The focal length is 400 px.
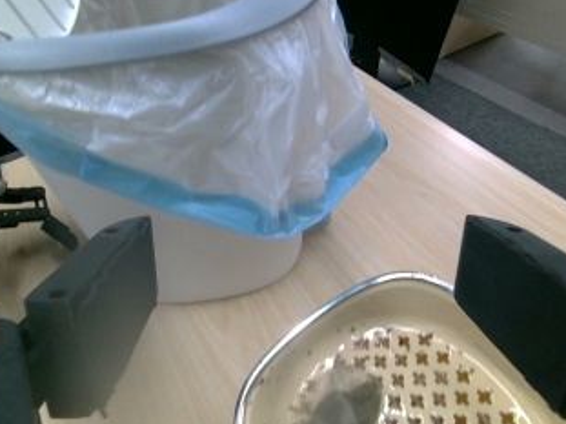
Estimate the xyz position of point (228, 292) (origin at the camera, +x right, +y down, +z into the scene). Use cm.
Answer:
(-4.9, 7.1, 35.0)

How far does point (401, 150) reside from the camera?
1.590ft

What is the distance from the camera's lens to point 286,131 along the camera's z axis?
0.670 ft

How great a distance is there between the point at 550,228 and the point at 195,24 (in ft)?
1.272

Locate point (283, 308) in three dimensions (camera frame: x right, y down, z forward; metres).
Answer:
(0.000, 0.086, 0.352)

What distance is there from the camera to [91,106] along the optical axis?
179mm

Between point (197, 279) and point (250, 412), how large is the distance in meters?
0.160

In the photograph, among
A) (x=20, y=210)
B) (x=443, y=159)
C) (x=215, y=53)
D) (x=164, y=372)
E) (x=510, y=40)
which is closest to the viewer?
(x=215, y=53)

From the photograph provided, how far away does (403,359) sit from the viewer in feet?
0.709

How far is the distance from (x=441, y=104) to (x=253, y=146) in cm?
161.0

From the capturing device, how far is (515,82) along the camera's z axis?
1.706 meters

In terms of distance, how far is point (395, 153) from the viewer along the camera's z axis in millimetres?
482

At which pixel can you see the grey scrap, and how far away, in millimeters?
[337, 401], 198 millimeters

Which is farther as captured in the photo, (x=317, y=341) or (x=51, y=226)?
(x=51, y=226)

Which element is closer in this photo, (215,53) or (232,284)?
(215,53)

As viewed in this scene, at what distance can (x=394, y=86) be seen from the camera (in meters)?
1.730

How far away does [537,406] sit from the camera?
0.194m

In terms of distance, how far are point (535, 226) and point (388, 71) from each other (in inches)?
61.75
